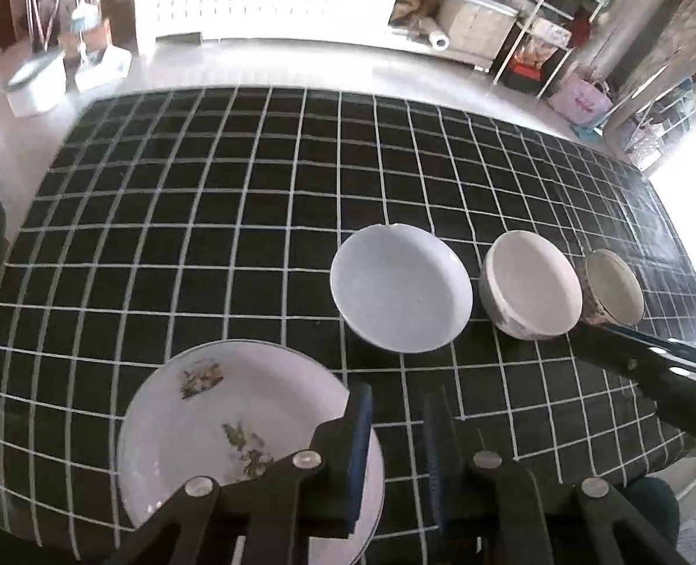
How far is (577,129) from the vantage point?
4.988 feet

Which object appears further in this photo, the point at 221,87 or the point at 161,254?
the point at 221,87

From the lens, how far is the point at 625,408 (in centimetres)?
31.7

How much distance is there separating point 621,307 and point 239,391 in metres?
0.410

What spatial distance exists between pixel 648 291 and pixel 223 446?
618 millimetres

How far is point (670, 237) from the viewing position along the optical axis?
1.709ft

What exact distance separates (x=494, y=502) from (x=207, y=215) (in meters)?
0.355

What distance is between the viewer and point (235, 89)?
45.2 centimetres

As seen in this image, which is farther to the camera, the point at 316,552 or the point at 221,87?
the point at 221,87

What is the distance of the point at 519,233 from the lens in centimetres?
32.8

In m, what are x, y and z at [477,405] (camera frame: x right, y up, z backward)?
(0.117, -0.113, -0.297)

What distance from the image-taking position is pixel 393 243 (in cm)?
30.9

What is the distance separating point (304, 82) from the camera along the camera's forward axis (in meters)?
1.212

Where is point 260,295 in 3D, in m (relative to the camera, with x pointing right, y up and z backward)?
(-0.079, -0.011, -0.314)

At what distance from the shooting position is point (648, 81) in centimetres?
121.5

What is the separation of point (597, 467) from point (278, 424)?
1.104ft

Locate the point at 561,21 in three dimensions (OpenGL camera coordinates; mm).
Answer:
(970, 1305, -1138)

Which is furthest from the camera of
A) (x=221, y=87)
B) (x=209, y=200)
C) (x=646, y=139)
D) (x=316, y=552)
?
(x=646, y=139)

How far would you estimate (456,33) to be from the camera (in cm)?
137.7

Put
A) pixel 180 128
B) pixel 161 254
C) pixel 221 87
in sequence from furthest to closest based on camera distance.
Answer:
pixel 221 87 > pixel 180 128 > pixel 161 254

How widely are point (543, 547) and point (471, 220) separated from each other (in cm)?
40.0

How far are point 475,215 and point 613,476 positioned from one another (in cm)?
36.1
